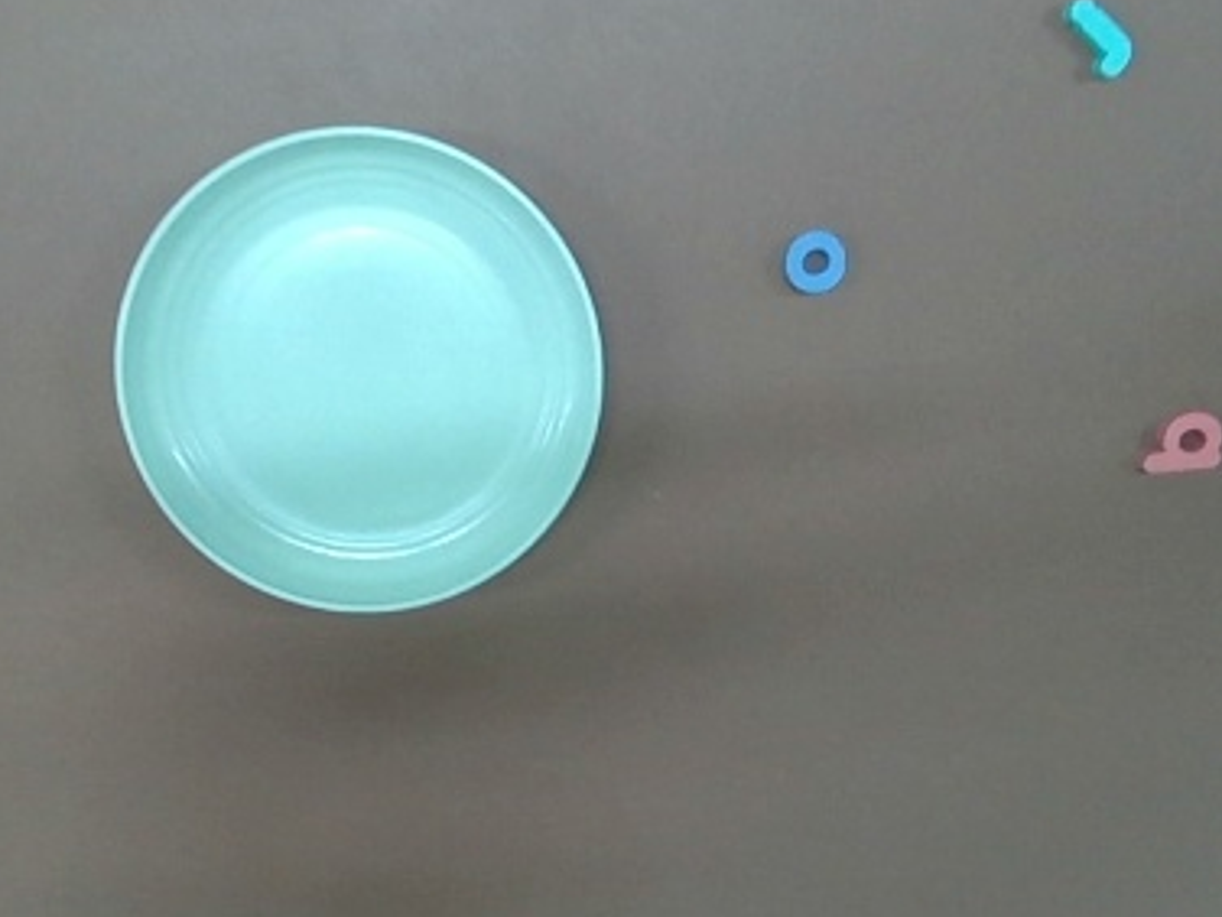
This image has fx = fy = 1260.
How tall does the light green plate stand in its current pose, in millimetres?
20 mm
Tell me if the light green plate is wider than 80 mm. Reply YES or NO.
YES
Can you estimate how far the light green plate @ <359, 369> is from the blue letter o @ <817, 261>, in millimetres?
195 mm
